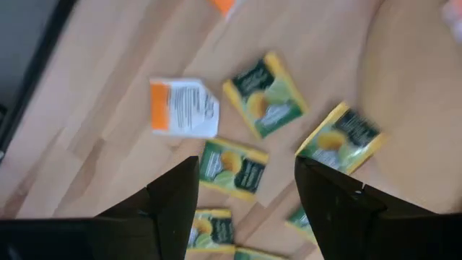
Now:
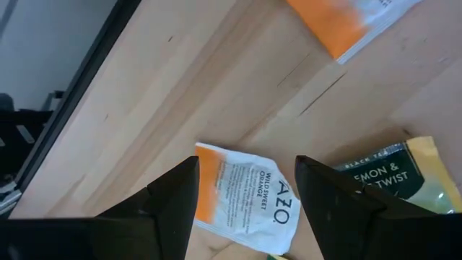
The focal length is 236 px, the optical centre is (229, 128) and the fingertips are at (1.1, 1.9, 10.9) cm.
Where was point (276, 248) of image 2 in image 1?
[210, 132]
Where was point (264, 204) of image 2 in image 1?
[198, 109]
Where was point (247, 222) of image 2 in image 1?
[190, 122]
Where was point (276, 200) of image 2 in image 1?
[204, 105]
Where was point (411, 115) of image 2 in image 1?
[267, 42]
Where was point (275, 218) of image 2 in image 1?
[206, 115]
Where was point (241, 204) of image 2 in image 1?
[184, 111]
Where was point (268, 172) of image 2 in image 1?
[197, 89]
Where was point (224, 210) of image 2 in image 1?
[175, 118]
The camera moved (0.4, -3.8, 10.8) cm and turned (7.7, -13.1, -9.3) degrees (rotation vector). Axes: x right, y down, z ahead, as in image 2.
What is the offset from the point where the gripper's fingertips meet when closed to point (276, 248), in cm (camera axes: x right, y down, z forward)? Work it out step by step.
Match in image 1: (210, 132)
Lens distortion: small
With the camera's turn undone = (210, 132) rotated by (-7.7, 13.1, 9.3) degrees = (261, 165)
Disparity in y = 165 − 248 = -83 px
Pixels from centre = 165 − 128 = 37 px
Depth = (focal length × move down − pixels from centre × move ahead) / disparity = (236 × (-3.8) − 37 × 10.8) / (-83) = (-896.8 − 399.6) / (-83) = -1296.4 / (-83) = 15.6 cm
Right of the camera = (x − centre x) × depth / focal length = (276 − 229) × 15.6 / 236 = 3.1 cm
Down from the camera = (y − centre y) × depth / focal length = (248 − 128) × 15.6 / 236 = 7.9 cm
Offset = (right, down, depth) − fingertips = (3.1, 7.9, 15.6) − (1.1, 1.9, 10.9) = (2.0, 6.0, 4.7) cm
Between the fingers? no
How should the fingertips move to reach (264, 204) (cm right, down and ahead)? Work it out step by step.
Match in image 1: (198, 109)
Lens distortion: small
With the camera's turn undone = (198, 109) rotated by (-7.7, 13.1, 9.3) degrees = (253, 140)
Disparity in y = 140 − 204 = -64 px
Pixels from centre = 140 − 128 = 12 px
Depth = (focal length × move down − pixels from centre × move ahead) / disparity = (236 × (-3.8) − 12 × 10.8) / (-64) = (-896.8 − 129.6) / (-64) = -1026.4 / (-64) = 16.0 cm
Right of the camera = (x − centre x) × depth / focal length = (264 − 229) × 16.0 / 236 = 2.4 cm
Down from the camera = (y − centre y) × depth / focal length = (204 − 128) × 16.0 / 236 = 5.2 cm
Offset = (right, down, depth) − fingertips = (2.4, 5.2, 16.0) − (1.1, 1.9, 10.9) = (1.3, 3.3, 5.1) cm
Between the fingers? no
